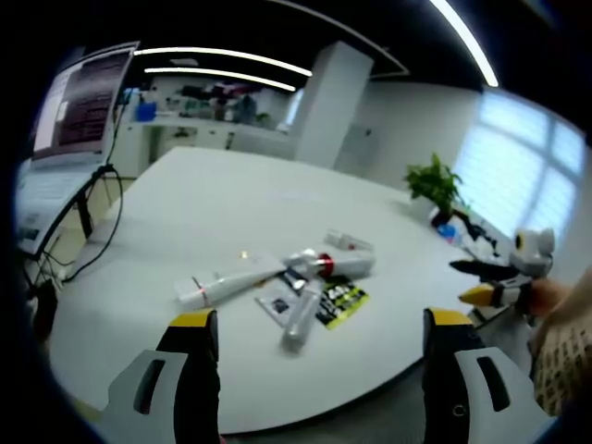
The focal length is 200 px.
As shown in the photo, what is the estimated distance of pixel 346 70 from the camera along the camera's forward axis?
216.0cm

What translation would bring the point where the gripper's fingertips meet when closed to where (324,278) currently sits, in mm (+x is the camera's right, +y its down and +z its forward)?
(20, 43, 226)

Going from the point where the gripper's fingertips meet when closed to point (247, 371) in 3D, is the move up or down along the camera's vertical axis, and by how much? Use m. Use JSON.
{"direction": "down", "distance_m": 0.112}

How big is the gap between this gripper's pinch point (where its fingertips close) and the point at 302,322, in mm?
122

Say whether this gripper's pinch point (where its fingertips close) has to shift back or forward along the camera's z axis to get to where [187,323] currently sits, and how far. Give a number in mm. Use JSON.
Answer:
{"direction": "back", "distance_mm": 49}

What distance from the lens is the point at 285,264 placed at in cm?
35.4

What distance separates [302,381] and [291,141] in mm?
1323

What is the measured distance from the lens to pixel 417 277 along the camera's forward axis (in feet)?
1.52

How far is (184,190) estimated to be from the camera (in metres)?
0.46

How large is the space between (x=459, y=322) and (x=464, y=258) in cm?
92.4

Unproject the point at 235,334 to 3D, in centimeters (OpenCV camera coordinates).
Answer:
(-10.0, 13.4, 20.6)

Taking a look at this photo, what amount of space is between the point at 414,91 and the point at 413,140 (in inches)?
35.14

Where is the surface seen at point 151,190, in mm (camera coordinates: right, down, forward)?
(-456, -105, 398)

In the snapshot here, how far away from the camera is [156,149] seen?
7.126 ft

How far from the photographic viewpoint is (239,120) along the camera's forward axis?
3.28 meters

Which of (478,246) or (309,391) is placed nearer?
(309,391)

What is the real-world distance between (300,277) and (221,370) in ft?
0.68

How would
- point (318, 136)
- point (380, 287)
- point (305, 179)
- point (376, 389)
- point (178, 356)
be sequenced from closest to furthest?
1. point (178, 356)
2. point (376, 389)
3. point (380, 287)
4. point (305, 179)
5. point (318, 136)

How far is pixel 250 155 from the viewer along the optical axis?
1.01 m

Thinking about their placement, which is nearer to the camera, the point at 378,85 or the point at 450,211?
the point at 450,211

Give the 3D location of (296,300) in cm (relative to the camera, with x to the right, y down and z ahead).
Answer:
(-2.8, 11.2, 29.0)

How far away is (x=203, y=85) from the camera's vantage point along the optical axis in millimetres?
3196

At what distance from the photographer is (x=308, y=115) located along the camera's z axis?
246.8 centimetres

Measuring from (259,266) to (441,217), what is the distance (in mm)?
1060

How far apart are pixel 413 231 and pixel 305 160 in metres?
2.42

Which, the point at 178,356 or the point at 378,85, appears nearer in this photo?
the point at 178,356

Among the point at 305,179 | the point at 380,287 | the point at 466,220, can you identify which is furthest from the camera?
the point at 466,220
